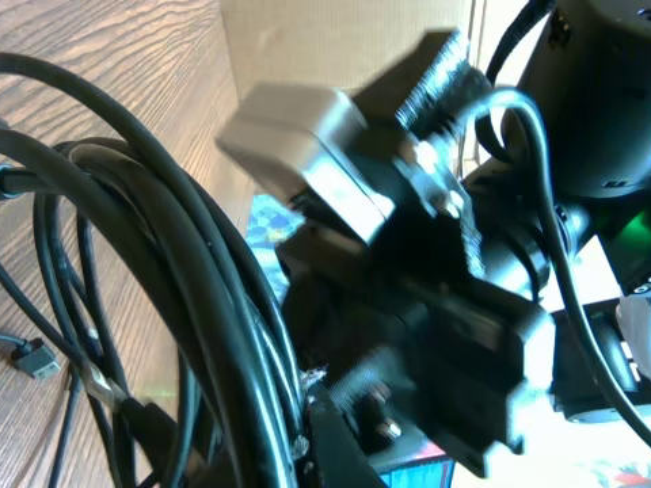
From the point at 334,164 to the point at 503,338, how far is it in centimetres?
6.7

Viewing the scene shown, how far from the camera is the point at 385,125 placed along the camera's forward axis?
99 mm

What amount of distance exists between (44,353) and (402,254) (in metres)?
0.20

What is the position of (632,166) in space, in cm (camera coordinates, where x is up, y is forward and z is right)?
(2.5, 14.7, 9.8)

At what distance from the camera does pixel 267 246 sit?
94.8cm

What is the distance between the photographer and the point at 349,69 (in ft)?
2.62

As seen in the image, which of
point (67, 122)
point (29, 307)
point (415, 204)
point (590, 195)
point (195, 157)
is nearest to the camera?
point (415, 204)

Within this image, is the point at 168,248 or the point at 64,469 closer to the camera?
the point at 168,248

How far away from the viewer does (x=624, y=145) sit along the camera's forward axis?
14.0cm

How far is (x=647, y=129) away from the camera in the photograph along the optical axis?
0.441ft

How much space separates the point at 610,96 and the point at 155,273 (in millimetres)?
133

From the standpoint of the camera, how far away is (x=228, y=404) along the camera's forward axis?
0.06 metres

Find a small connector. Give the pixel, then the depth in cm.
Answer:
(34,355), 21.9 cm

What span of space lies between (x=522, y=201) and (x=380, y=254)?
6.3 centimetres

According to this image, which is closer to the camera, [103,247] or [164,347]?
[103,247]

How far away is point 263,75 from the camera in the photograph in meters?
0.79

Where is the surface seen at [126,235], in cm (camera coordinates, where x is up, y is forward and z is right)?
(0.1, 7.1, -3.3)

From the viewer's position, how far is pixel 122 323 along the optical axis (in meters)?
0.33
